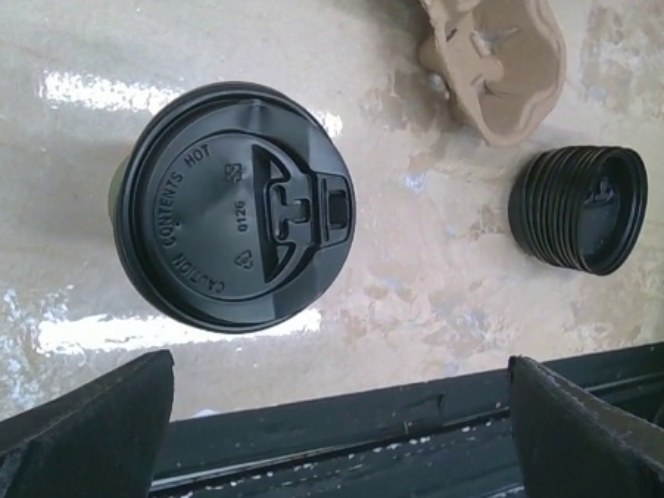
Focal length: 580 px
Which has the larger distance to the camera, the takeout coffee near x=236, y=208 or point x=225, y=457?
point x=225, y=457
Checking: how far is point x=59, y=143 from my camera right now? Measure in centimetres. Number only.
28.1
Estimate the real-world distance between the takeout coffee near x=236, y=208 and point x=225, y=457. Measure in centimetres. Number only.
19.2
